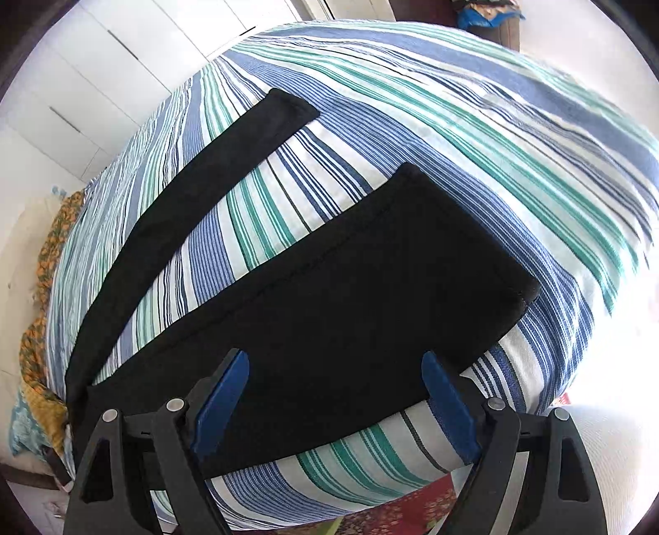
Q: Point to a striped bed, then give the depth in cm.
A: column 496, row 123, 18 centimetres
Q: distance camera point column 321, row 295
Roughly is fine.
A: 18 centimetres
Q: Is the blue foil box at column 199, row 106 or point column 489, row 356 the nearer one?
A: I'd need a view that shows the blue foil box, and this one doesn't.
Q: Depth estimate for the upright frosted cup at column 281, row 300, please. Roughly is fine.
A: This photo doesn't show any upright frosted cup.
